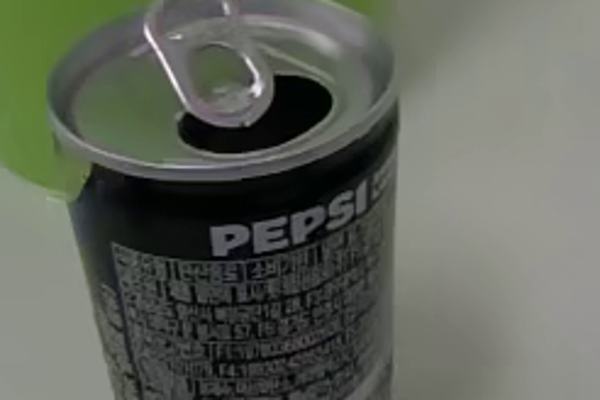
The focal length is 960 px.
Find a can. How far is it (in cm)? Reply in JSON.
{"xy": [230, 220], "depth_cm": 12.6}
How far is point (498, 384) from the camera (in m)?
0.221
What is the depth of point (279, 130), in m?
0.136
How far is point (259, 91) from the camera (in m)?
0.142
